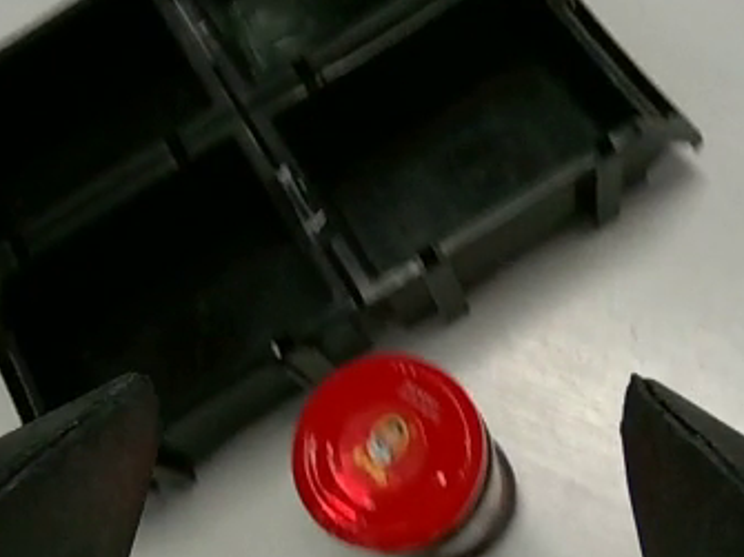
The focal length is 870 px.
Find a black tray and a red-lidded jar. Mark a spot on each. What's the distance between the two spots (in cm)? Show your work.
Black tray: pixel (185, 200), depth ≈ 43.4 cm
Red-lidded jar: pixel (403, 471), depth ≈ 28.6 cm
Offset in the image plane ≈ 15.5 cm
Depth offset = 43.4 − 28.6 = 14.8 cm
Total distance = √(offset in the image plane² + depth offset²) = √(15.5² + 14.8²) = 21.4 cm
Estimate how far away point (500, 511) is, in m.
0.37
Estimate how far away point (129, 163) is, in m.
0.41
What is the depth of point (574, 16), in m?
0.45
